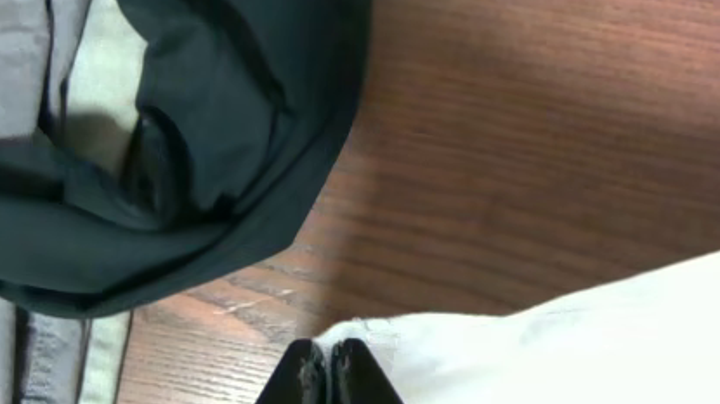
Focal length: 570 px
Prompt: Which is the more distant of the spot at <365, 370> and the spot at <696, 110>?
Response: The spot at <696, 110>.

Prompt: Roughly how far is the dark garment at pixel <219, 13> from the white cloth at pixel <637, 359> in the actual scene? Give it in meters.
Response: 0.245 metres.

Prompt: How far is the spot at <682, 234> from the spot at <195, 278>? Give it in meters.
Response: 0.225 metres.

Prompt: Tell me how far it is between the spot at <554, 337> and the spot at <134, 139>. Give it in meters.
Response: 0.210 metres.

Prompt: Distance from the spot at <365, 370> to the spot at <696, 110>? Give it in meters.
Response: 0.260 metres.

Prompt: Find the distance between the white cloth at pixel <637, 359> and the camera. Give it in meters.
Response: 0.267 metres.

